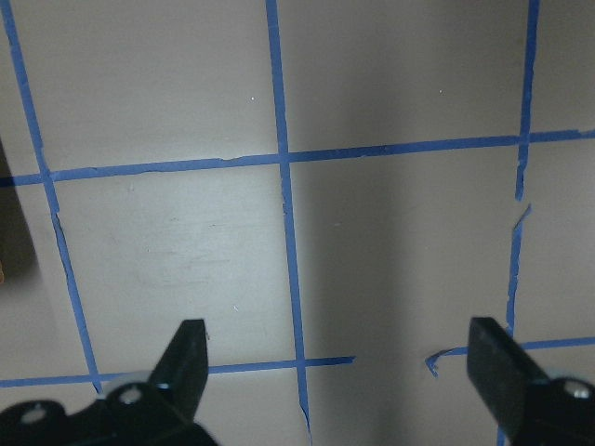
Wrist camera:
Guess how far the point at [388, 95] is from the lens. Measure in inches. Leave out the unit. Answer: 16
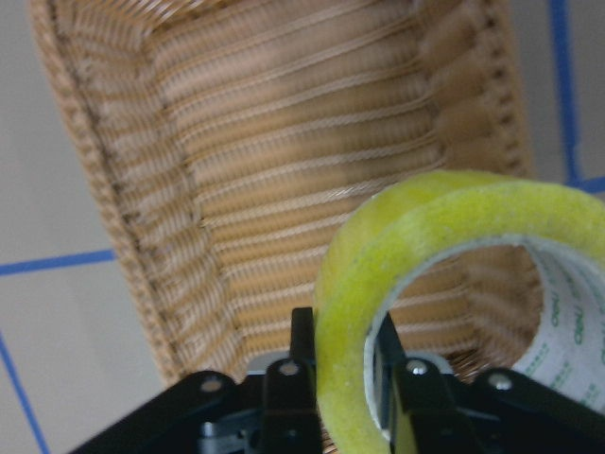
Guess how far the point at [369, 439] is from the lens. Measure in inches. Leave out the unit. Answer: 5
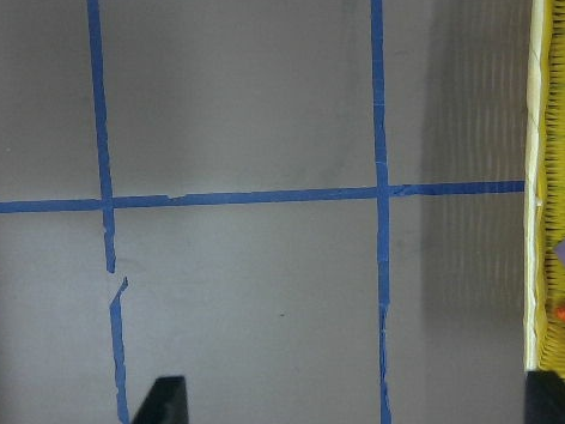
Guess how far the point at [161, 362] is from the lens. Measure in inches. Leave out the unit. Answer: 21
